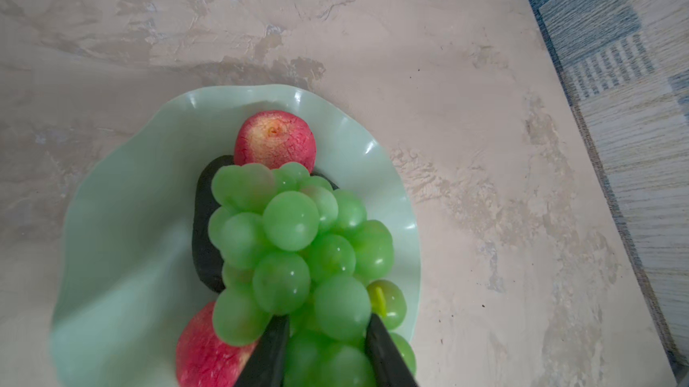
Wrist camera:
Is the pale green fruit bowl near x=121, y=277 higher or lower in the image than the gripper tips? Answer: Higher
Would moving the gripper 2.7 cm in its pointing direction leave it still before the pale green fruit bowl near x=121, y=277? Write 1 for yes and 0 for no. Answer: 1
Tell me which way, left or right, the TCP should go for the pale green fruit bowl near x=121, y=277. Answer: Left
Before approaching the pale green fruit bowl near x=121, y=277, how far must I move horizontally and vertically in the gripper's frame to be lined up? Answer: Left: 11.4 cm; down: 2.9 cm
